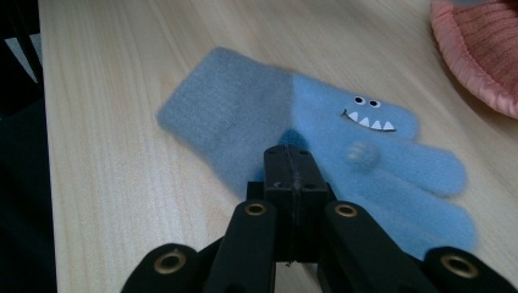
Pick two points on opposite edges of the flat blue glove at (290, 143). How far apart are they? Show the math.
Actual size ≈ 13.9 cm
Opposite edges: (166, 101), (444, 195)
Size in pixels = √((444 − 166)² + (195 − 101)²) = 293 px
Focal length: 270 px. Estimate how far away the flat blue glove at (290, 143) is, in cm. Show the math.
Distance = focal length × actual size / size in pixels = 270 × 13.9 / 293 = 12.8 cm
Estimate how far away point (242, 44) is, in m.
0.159
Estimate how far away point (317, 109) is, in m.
0.130
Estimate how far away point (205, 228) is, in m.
0.112
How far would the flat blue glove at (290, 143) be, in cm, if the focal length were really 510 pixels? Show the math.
Distance = focal length × actual size / size in pixels = 510 × 13.9 / 293 = 24.2 cm
